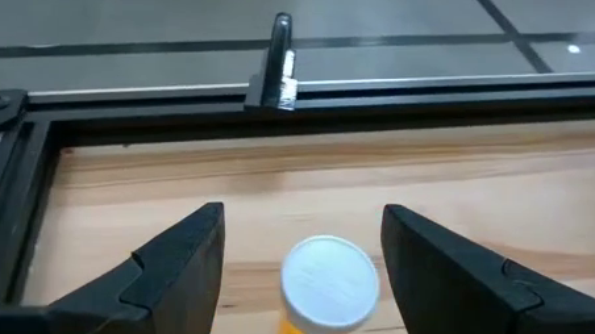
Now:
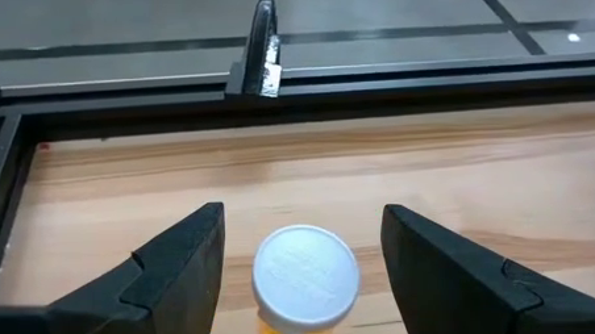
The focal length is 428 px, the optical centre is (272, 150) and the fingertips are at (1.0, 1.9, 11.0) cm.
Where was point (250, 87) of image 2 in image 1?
[268, 100]
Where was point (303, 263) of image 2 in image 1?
[327, 271]
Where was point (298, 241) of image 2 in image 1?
[322, 250]
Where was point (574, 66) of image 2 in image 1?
[576, 86]
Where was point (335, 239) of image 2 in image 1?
[355, 249]
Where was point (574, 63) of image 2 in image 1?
[576, 84]
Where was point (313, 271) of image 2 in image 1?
[336, 278]
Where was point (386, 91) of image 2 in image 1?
[396, 106]
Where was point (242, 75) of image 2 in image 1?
[261, 88]
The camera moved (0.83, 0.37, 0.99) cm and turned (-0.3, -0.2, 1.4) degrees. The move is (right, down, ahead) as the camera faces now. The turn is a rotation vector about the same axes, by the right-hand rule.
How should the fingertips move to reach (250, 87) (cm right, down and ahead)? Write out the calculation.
In image 1: (268, 100)
Lens distortion: small
Without the rotation = (268, 100) rotated by (0.3, 0.2, -1.4) degrees = (268, 98)
Parallax in x = 268 − 250 = 18 px
Pixels from centre = 268 − 272 = -4 px
Depth = (focal length × move right − pixels from centre × move ahead) ÷ parallax = (428 × 0.83 − (-4) × 0.99) ÷ 18 = (355.24 − (-3.96)) ÷ 18 = 359.2 ÷ 18 = 20.0 cm
Right of the camera = (x − centre x) × depth ÷ focal length = (250 − 272) × 20.0 ÷ 428 = -1.0 cm
Down from the camera = (y − centre y) × depth ÷ focal length = (87 − 150) × 20.0 ÷ 428 = -2.9 cm
Offset = (right, down, depth) − fingertips = (-1.0, -2.9, 20.0) − (1.0, 1.9, 11.0) = (-2.0, -4.8, 9.0) cm
Between the fingers? no
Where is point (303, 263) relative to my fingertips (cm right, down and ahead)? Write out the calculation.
In image 1: (327, 271)
Lens distortion: small
Without the rotation = (327, 271) rotated by (0.3, 0.2, -1.4) degrees = (331, 267)
Parallax in x = 331 − 303 = 28 px
Pixels from centre = 331 − 272 = 59 px
Depth = (focal length × move right − pixels from centre × move ahead) ÷ parallax = (428 × 0.83 − 59 × 0.99) ÷ 28 = (355.24 − 58.41) ÷ 28 = 296.83 ÷ 28 = 10.6 cm
Right of the camera = (x − centre x) × depth ÷ focal length = (303 − 272) × 10.6 ÷ 428 = 0.8 cm
Down from the camera = (y − centre y) × depth ÷ focal length = (263 − 150) × 10.6 ÷ 428 = 2.8 cm
Offset = (right, down, depth) − fingertips = (0.8, 2.8, 10.6) − (1.0, 1.9, 11.0) = (-0.2, 0.9, -0.4) cm
Between the fingers? yes
